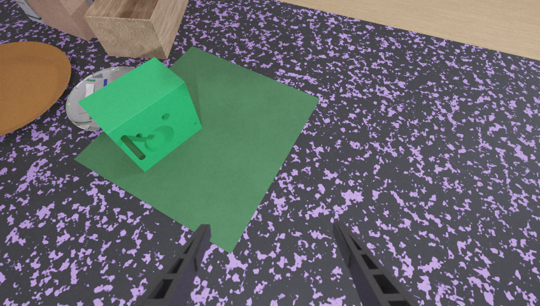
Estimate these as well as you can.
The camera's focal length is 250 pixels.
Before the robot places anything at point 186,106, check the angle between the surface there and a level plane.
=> Around 90°.
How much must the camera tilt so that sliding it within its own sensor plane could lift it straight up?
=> Around 61°.
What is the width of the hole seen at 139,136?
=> Around 1.0cm.
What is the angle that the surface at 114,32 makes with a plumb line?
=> Around 0°.
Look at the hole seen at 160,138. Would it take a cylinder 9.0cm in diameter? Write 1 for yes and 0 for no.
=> 0
